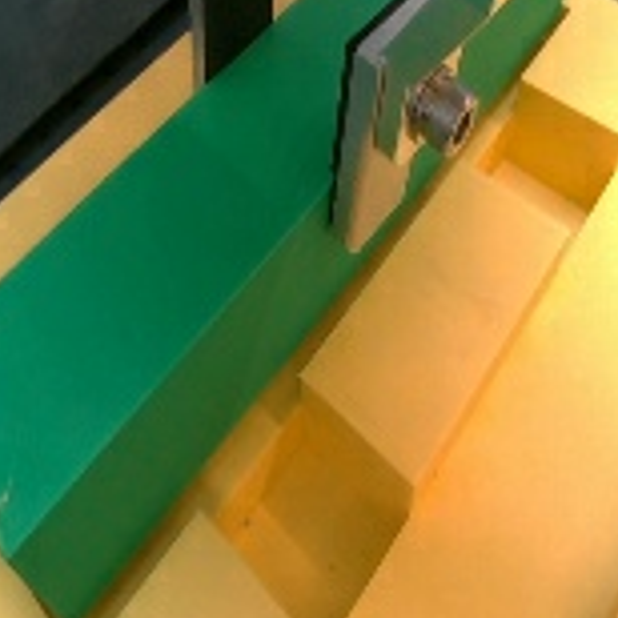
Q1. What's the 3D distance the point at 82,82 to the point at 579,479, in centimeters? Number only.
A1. 23.9

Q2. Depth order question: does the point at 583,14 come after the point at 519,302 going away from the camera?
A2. yes

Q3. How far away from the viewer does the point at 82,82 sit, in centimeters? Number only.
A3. 28.1

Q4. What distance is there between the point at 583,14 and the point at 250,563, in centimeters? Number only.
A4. 16.7

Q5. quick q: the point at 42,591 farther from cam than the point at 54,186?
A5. no

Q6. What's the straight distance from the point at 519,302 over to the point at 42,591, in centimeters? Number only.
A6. 11.8

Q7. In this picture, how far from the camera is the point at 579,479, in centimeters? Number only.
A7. 14.9

